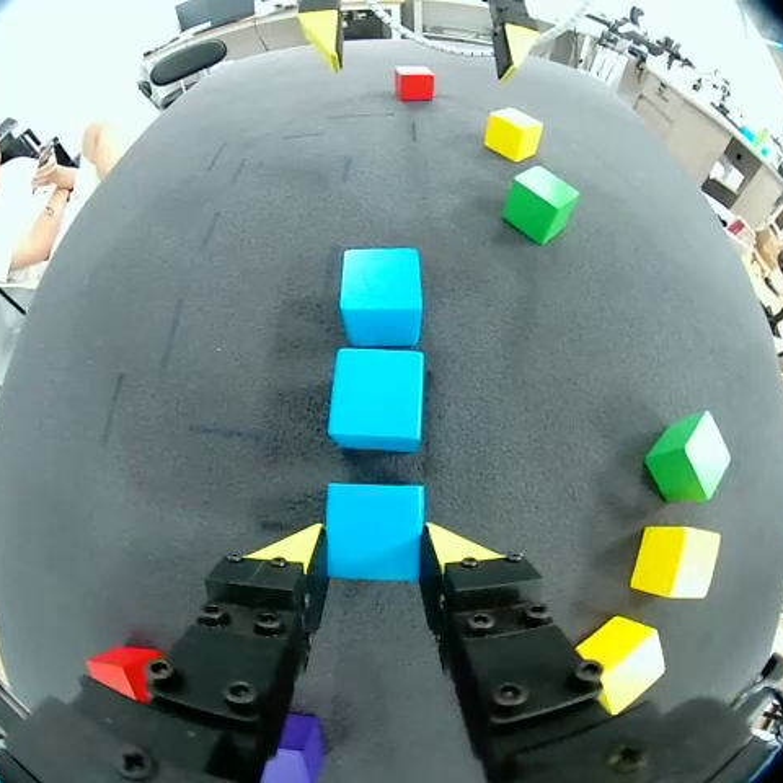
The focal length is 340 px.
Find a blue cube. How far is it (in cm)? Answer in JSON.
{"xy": [380, 292], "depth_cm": 12.3}
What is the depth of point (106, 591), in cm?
11.8
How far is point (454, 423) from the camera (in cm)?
13.7
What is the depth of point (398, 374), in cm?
11.3
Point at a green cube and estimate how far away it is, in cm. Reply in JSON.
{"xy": [540, 204], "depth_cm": 14.2}
